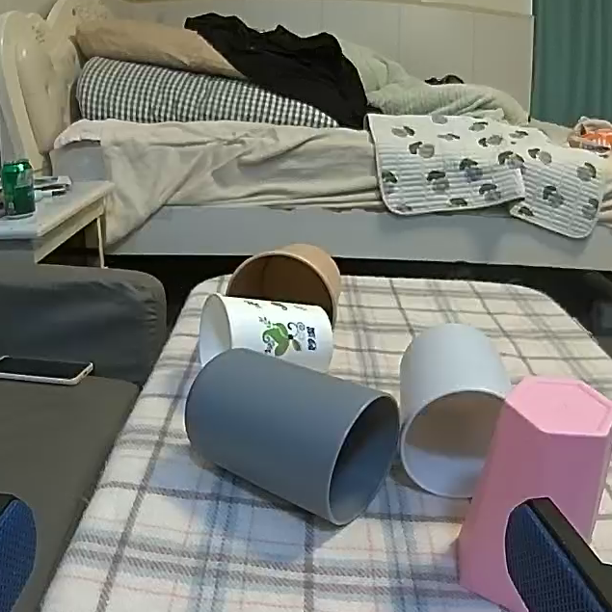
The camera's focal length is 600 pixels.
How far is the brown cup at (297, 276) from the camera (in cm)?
47.1
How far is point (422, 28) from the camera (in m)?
2.651
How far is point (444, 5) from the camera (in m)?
2.597
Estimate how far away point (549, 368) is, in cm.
46.1
